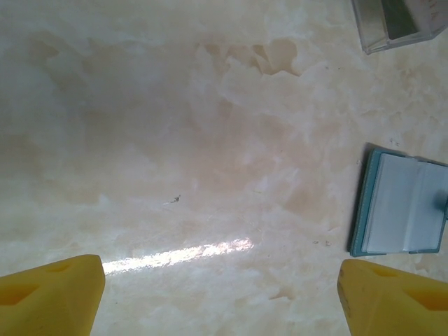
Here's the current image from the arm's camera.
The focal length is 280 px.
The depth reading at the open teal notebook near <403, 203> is 28cm.
